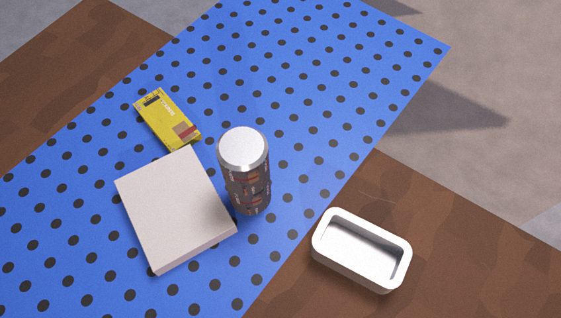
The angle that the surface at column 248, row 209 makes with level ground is 90°.
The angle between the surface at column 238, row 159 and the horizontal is 0°.
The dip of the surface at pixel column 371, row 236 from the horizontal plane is 90°.
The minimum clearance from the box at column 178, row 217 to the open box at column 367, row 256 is 91 millimetres.
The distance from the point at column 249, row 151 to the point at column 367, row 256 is 197 millimetres.
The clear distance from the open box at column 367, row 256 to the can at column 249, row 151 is 70 millimetres.
